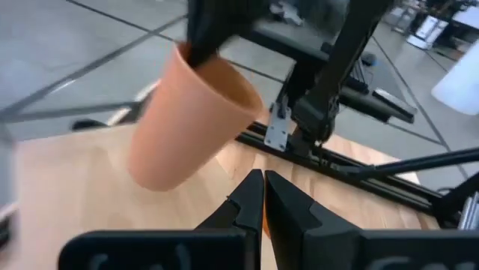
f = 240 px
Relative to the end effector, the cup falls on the left.
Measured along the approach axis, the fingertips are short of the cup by 7.0 cm.
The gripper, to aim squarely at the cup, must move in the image up.
